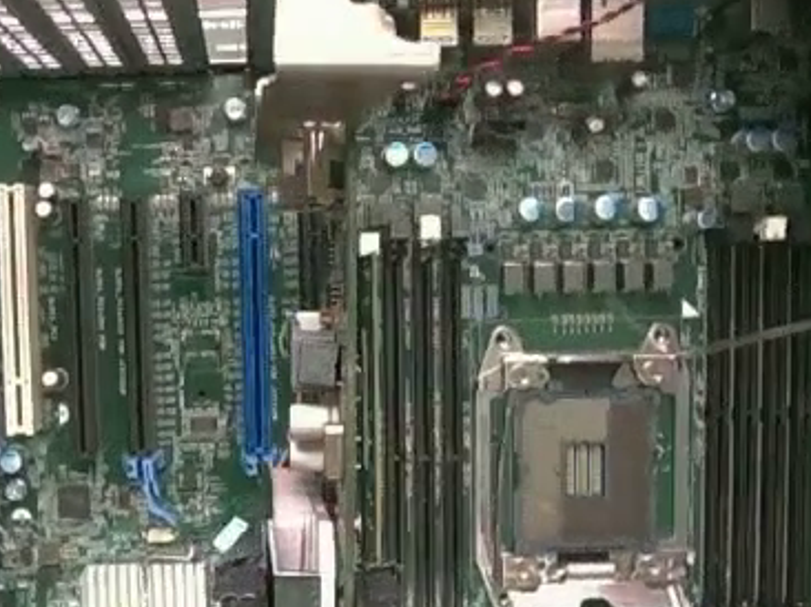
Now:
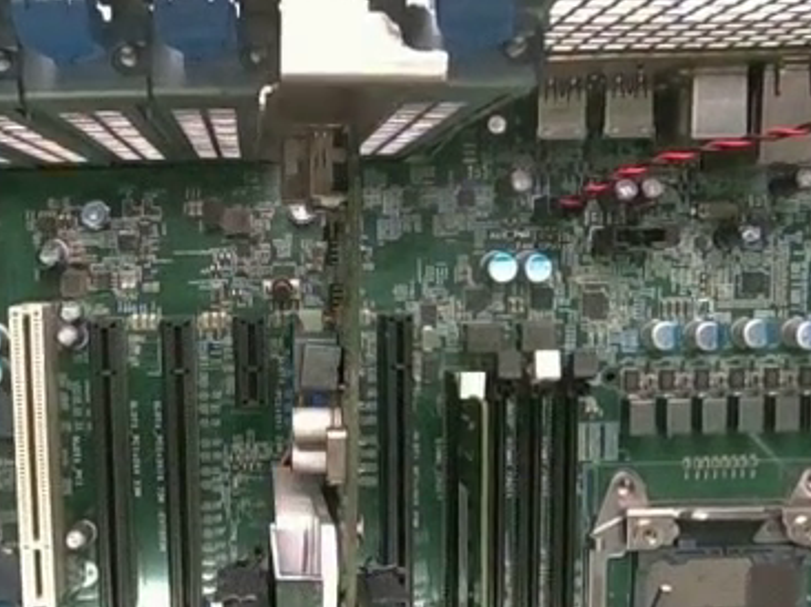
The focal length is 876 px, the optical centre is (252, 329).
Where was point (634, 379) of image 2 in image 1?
[510, 250]
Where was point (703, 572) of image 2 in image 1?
[570, 411]
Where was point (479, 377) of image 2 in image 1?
[374, 237]
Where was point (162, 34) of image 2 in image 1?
out of view
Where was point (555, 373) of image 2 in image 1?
[436, 234]
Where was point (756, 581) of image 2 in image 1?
[615, 419]
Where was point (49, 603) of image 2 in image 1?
[28, 430]
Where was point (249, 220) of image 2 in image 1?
[192, 119]
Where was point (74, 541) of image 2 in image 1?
[49, 379]
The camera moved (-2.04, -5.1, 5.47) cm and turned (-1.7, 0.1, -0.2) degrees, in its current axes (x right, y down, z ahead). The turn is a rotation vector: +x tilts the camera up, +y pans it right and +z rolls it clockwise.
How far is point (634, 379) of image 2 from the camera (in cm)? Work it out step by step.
In image 1: (510, 250)
Lens distortion: small
With the camera's turn undone = (510, 250) rotated by (1.7, -0.1, 0.2) degrees = (509, 225)
Shift in y = 225 - 379 = -154 px
Pixels from centre = 225 - 329 = -104 px
Depth = (focal length * move down - pixels from centre * move ahead) / shift = (876 * (-5.1) - (-104) * 5.47) / (-154) = (-4467.6 - (-568.88)) / (-154) = -3898.72 / (-154) = 25.3 cm
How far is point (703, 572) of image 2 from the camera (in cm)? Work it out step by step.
In image 1: (570, 411)
Lens distortion: small
With the camera's turn undone = (570, 411) rotated by (1.7, -0.1, 0.2) degrees = (567, 386)
Shift in y = 386 - 572 = -186 px
Pixels from centre = 386 - 329 = 57 px
Depth = (focal length * move down - pixels from centre * move ahead) / shift = (876 * (-5.1) - 57 * 5.47) / (-186) = (-4467.6 - 311.79) / (-186) = -4779.39 / (-186) = 25.7 cm
